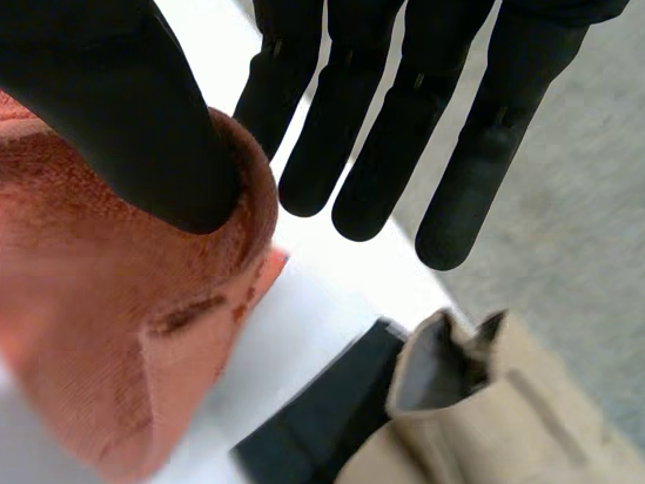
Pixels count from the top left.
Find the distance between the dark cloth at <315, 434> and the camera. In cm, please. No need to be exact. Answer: 25 centimetres
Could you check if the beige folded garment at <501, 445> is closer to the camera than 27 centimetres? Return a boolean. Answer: true
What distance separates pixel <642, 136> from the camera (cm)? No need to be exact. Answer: 48 centimetres
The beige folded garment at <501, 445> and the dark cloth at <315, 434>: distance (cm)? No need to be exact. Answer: 11 centimetres
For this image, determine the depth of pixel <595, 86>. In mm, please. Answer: 492 millimetres
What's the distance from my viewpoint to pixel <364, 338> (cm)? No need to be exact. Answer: 34 centimetres
